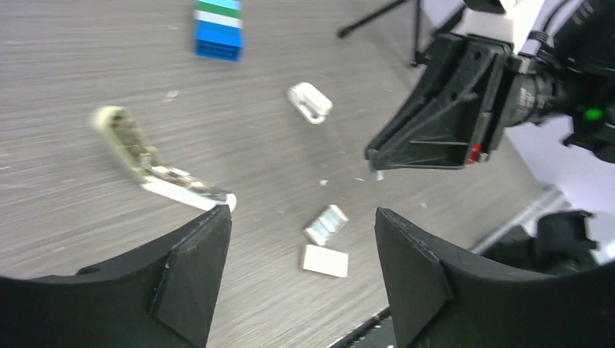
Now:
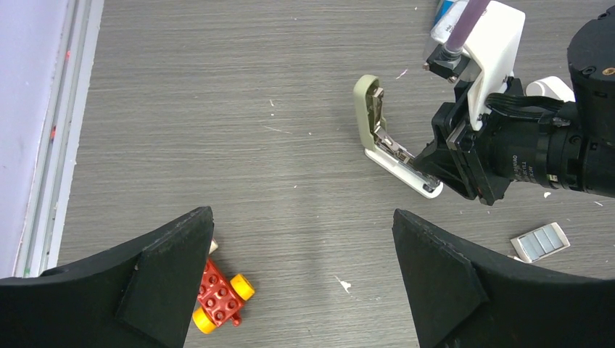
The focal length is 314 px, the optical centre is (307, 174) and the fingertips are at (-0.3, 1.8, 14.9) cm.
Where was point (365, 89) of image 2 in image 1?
[108, 123]
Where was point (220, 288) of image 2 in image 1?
out of view
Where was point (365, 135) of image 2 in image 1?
[133, 170]
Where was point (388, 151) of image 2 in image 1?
[167, 180]
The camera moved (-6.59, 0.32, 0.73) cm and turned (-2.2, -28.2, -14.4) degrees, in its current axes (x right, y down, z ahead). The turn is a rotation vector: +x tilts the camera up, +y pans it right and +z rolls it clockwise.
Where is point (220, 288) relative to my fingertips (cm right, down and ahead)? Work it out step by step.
Match in image 1: out of view, so can't triangulate
Estimated depth ≈ 31.3 cm
Right of the camera ≈ -8.8 cm
Down from the camera ≈ 11.5 cm
From the fingertips = (right, down, depth) − fingertips = (-8.8, 11.5, 31.3) − (-0.3, 1.8, 14.9) = (-8.5, 9.7, 16.4) cm
Between the fingers? no
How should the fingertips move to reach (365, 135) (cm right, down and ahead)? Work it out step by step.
Match in image 1: (133, 170)
Lens distortion: small
Without the rotation = (133, 170) rotated by (2.2, 28.2, 14.4) degrees = (308, 139)
Disparity in x = 308 − 365 = -57 px
Pixels from centre = 308 − 307 = 1 px
Depth = (focal length × move right − pixels from centre × move ahead) ÷ disparity = (314 × (-6.59) − 1 × 0.73) ÷ (-57) = (-2069.26 − 0.73) ÷ (-57) = -2069.99 ÷ (-57) = 36.3 cm
Right of the camera = (x − centre x) × depth ÷ focal length = (365 − 307) × 36.3 ÷ 314 = 6.7 cm
Down from the camera = (y − centre y) × depth ÷ focal length = (135 − 174) × 36.3 ÷ 314 = -4.5 cm
From the fingertips = (right, down, depth) − fingertips = (6.7, -4.5, 36.3) − (-0.3, 1.8, 14.9) = (7.0, -6.3, 21.4) cm
Between the fingers? no
